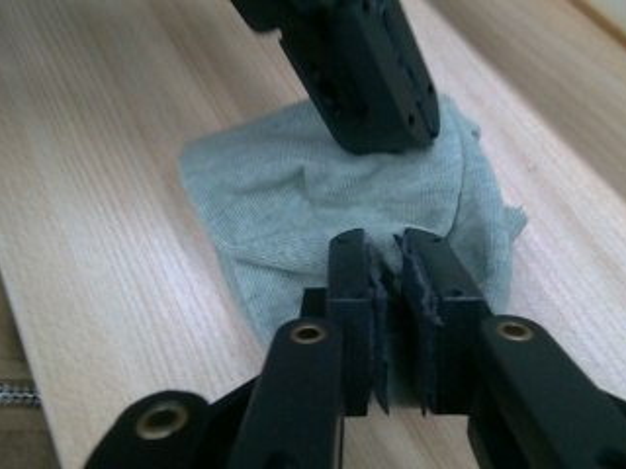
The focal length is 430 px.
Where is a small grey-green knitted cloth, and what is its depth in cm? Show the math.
Pixel: (282, 190)
Endpoints: (210, 232), (499, 194)
Span in the image = √((499 − 210)² + (232 − 194)²) = 291 px
True span ≈ 7.0 cm
Depth = focal length × true span / span in the image = 430 × 7.0 / 291 = 10.3 cm
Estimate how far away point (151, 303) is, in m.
0.126
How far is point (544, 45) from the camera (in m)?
0.153
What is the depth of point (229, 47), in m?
0.160
